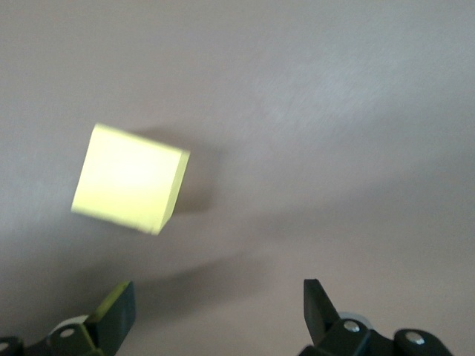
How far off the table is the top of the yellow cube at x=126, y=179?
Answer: approx. 5.1 cm
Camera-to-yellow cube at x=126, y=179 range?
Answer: approx. 20.7 cm
